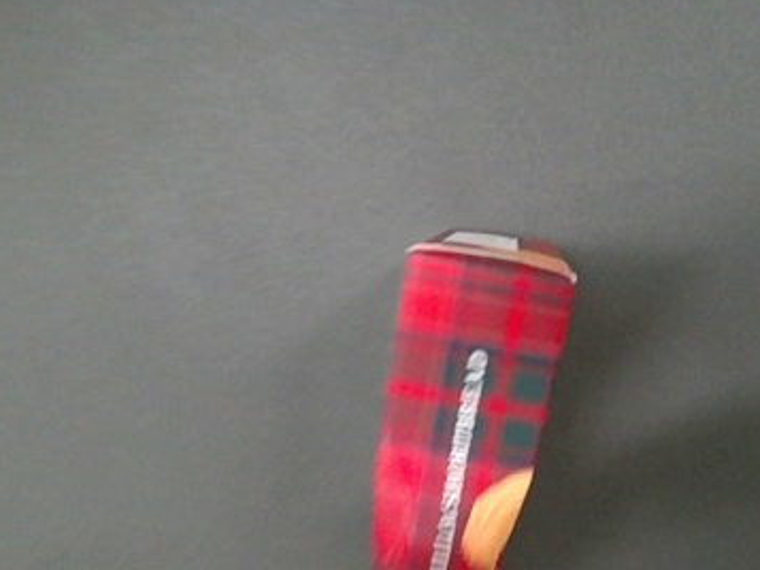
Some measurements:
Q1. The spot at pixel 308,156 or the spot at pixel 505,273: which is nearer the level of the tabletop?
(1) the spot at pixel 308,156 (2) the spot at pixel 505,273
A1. (1) the spot at pixel 308,156

